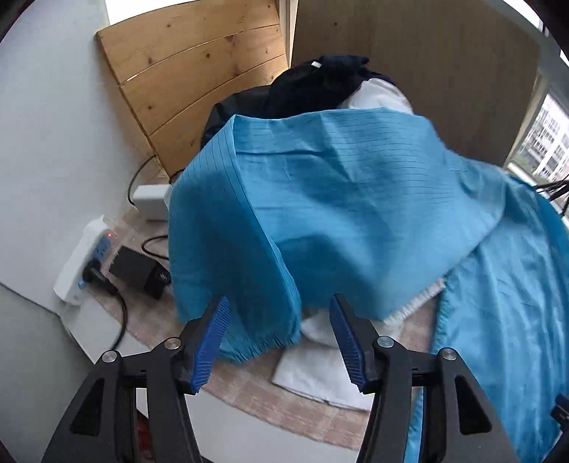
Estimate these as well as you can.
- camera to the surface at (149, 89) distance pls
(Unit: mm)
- ~223 mm
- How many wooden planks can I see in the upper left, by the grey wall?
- Three planks.
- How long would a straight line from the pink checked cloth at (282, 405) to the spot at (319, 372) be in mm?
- ~44 mm
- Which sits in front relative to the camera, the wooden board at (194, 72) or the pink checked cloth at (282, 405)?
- the pink checked cloth
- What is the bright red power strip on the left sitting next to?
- It's white, not red; it's beside a black adapter.
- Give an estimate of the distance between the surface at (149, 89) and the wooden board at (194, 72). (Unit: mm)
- ~93 mm
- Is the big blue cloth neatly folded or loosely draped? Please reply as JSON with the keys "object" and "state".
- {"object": "blue cloth", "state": "loosely draped"}
